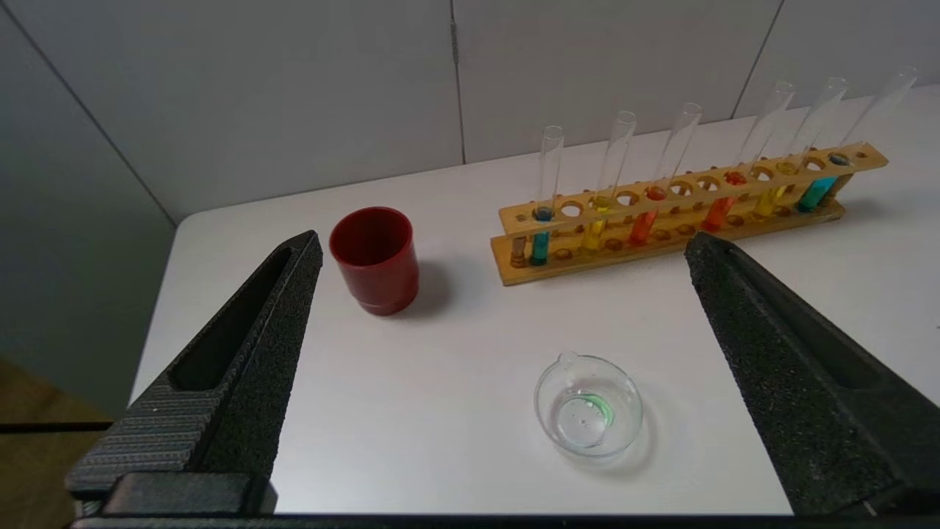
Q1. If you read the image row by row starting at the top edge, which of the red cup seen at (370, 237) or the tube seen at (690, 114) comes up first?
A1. the tube

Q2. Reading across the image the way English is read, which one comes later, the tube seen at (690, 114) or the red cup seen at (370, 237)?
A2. the tube

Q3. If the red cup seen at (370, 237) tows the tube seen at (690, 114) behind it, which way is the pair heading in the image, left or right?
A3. left

